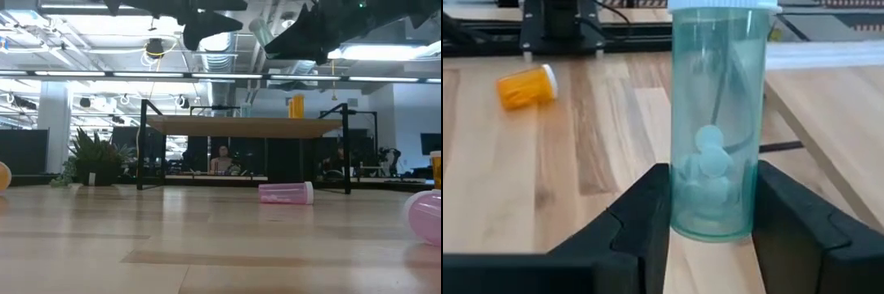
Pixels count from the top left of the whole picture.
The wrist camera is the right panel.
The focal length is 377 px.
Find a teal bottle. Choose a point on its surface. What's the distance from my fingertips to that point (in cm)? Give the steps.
Where the fingertips would meet: at (706, 179), depth ~ 10.9 cm
Teal bottle: at (719, 113), depth ~ 9.3 cm
Ahead = object depth - fingertip depth = 9.3 - 10.9 = -1.6 cm
Right of the fingertips ~ 0.2 cm
Down from the fingertips ~ -1.9 cm
Distance = sqrt(ahead**2 + right**2 + down**2) = sqrt((-1.6)**2 + 0.2**2 + (-1.9)**2) = 2.5 cm
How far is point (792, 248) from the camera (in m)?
0.073
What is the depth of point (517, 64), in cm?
55.4
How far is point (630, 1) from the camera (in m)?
1.389
